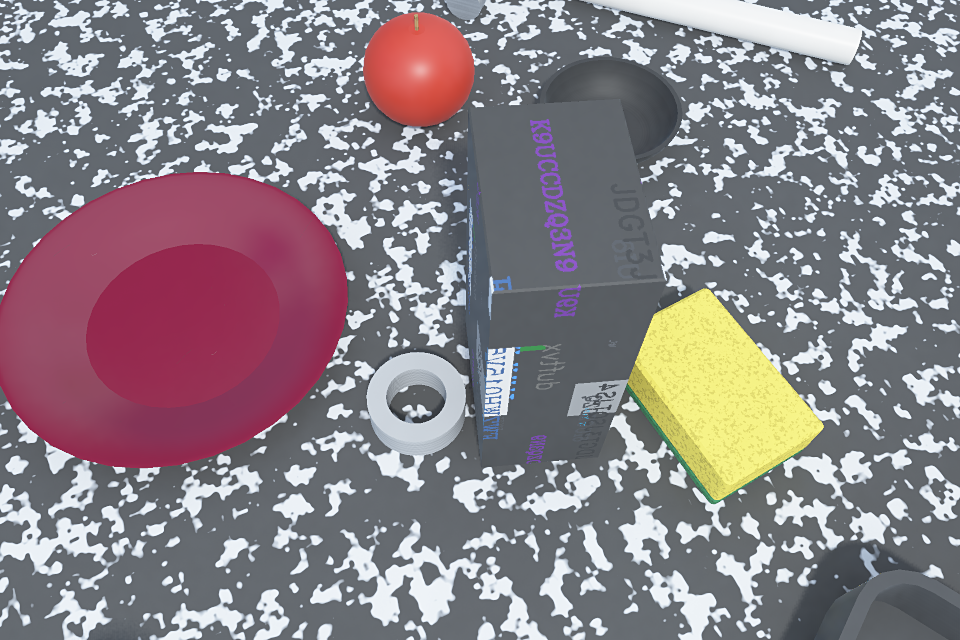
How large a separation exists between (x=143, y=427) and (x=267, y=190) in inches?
6.26

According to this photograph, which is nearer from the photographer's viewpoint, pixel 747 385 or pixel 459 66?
pixel 747 385

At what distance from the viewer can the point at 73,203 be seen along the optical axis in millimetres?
523

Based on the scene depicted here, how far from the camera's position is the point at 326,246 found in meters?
0.48

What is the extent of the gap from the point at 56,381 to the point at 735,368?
363 mm

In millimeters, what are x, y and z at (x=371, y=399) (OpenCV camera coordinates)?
(-57, 42, 437)

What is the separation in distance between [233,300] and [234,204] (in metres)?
0.06

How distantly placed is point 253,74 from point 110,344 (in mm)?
226

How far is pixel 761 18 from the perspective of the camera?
1.936 ft

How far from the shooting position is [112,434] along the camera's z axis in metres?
0.43

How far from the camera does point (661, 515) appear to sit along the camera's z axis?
0.43 metres

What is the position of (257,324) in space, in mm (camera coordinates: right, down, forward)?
(-128, 3, 476)

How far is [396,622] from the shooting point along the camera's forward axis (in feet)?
1.31

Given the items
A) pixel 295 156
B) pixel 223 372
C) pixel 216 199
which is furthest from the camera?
pixel 295 156

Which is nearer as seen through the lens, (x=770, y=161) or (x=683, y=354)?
(x=683, y=354)

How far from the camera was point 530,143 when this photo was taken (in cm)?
32.6

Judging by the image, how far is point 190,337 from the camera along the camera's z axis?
471 mm

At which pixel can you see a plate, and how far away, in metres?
[171,320], 0.477 metres
